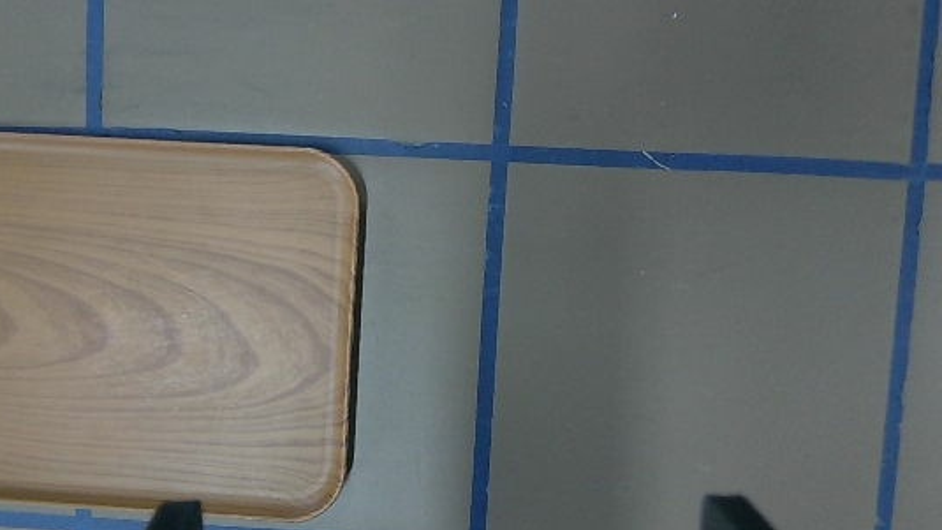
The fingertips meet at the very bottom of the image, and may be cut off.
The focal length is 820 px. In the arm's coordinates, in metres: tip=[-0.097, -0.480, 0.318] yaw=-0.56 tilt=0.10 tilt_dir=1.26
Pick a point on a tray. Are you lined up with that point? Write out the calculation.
Tray: at (97, 323)
Going straight down, the gripper lands at: (422, 312)
Error right in the picture ≈ -0.198 m
Error up in the picture ≈ -0.004 m
Picture right, in the arm's axes = (cos(yaw), sin(yaw)) = (cos(-0.56), sin(-0.56)) = (0.847, -0.531)
Picture up, in the arm's axes = (-sin(yaw), cos(yaw)) = (0.531, 0.847)
Move = error right × picture right + error up × picture up = -0.198 × (0.847, -0.531) + (-0.004) × (0.531, 0.847) = (-0.170, 0.102) m
New position = tip + move = (-0.097, -0.480) + (-0.170, 0.102) = (-0.267, -0.378) m
Distance to move = √((-0.170)² + 0.102²) = 0.198 m
Lined up (within 0.02 m)? 0.198 ≥ 0.02, so no
